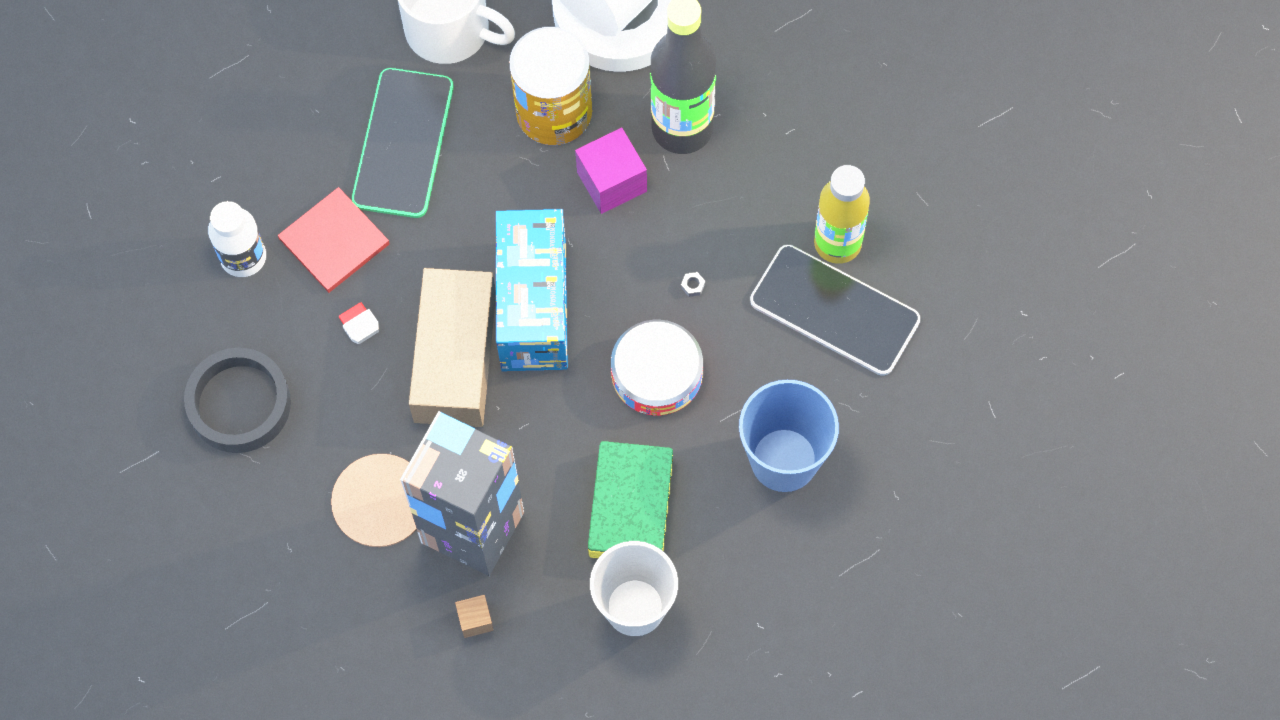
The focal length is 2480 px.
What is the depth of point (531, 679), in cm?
221.6
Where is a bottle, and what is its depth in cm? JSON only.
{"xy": [236, 240], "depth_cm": 228.9}
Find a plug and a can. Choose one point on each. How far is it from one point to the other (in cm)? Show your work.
Plug: at (359, 323), depth ≈ 232.7 cm
Can: at (656, 367), depth ≈ 228.1 cm
Difference in the image plane ≈ 28.1 cm
Depth difference = 232.7 − 228.1 = 4.6 cm
Distance = √(difference in the image plane² + depth difference²) = √(28.1² + 4.6²) = 28.5 cm
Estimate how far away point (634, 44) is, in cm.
239.9
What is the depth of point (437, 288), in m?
2.293
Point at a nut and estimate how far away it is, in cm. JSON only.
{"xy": [693, 278], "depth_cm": 234.4}
